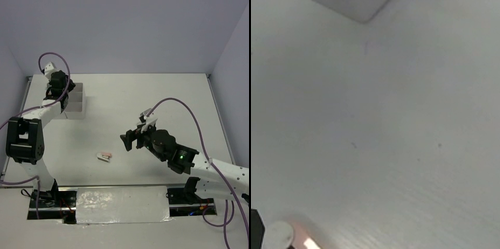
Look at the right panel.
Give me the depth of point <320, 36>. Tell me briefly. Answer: Point <320, 36> is at a depth of 49.4cm.
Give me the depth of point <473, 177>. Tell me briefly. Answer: Point <473, 177> is at a depth of 37.4cm.
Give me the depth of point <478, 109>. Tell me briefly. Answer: Point <478, 109> is at a depth of 40.7cm.
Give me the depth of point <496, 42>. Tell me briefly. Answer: Point <496, 42> is at a depth of 44.1cm.
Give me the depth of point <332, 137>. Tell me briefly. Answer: Point <332, 137> is at a depth of 42.5cm.
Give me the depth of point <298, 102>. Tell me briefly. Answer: Point <298, 102> is at a depth of 45.5cm.
